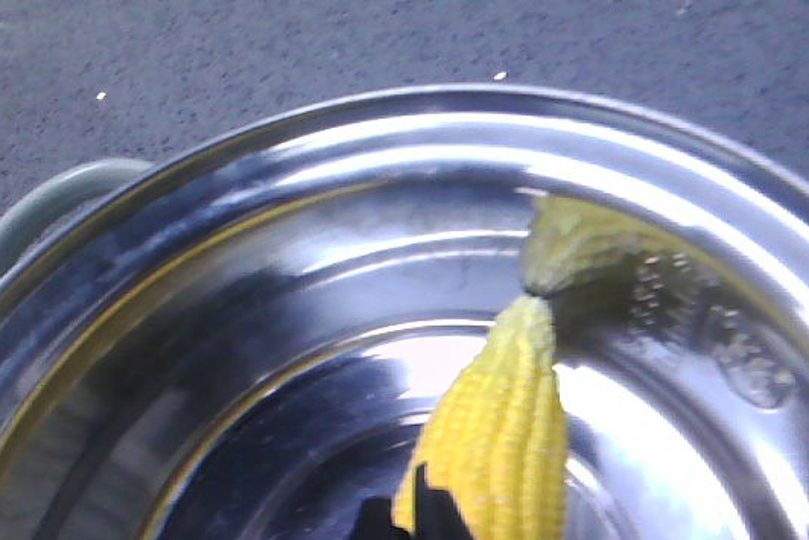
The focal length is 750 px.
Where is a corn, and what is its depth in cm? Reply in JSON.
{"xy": [493, 444], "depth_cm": 18.5}
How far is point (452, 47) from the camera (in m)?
0.40
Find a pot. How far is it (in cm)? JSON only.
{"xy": [161, 419], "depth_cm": 22.9}
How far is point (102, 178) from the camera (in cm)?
22.3
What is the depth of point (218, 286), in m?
0.22
